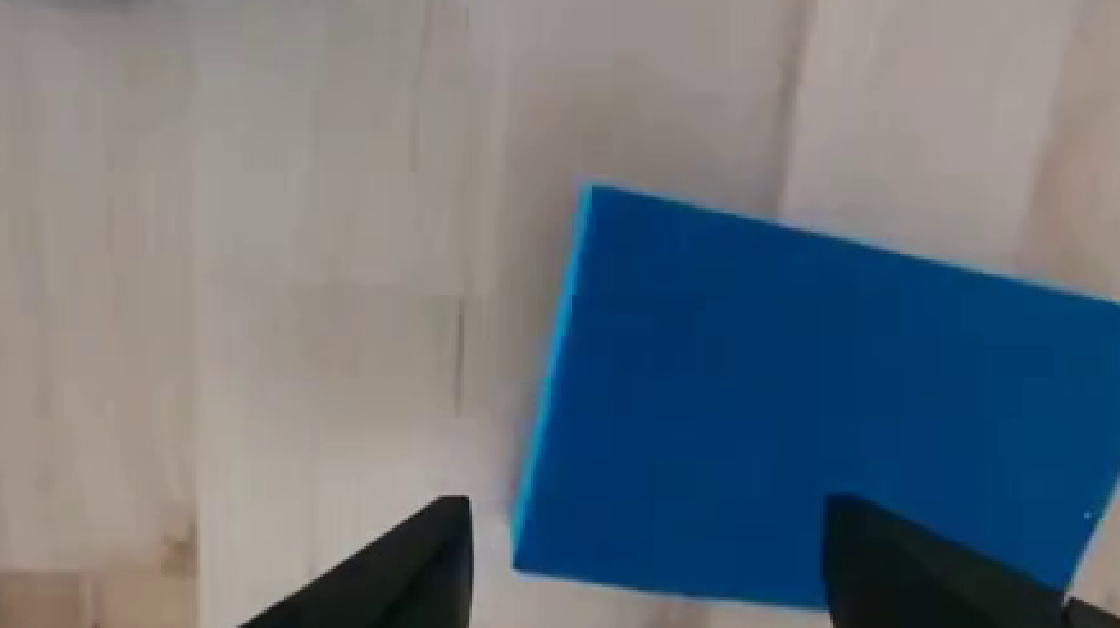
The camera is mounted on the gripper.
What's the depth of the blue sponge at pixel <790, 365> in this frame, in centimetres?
13.5

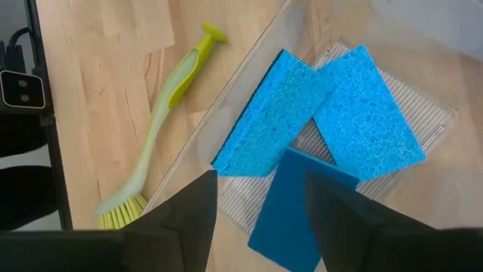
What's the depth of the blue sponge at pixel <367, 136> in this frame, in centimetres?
19.9

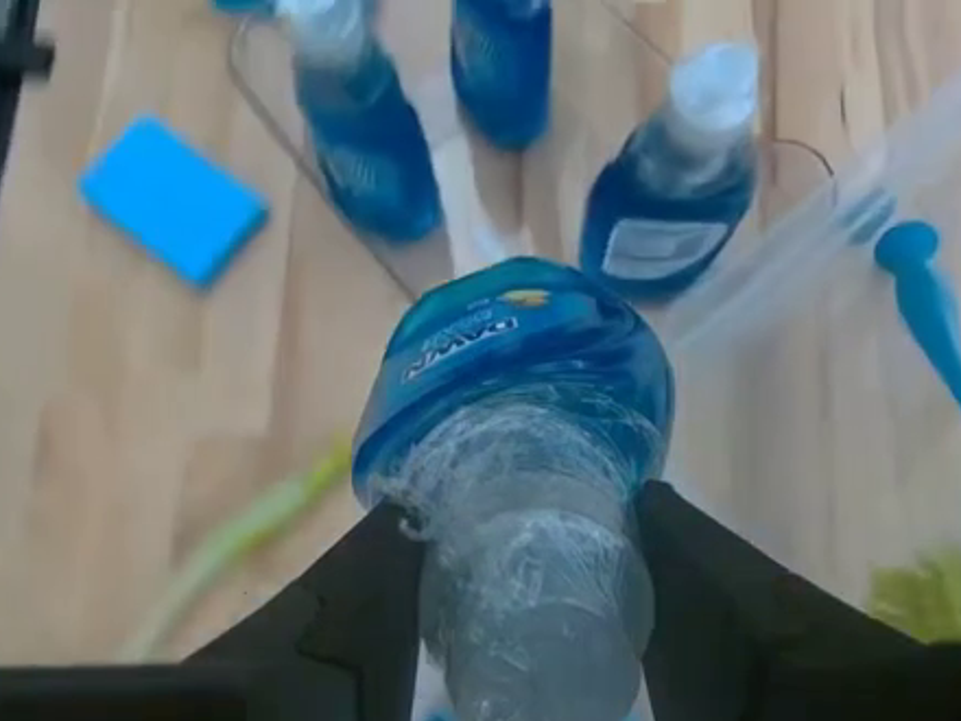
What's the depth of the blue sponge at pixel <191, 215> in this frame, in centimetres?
41.9

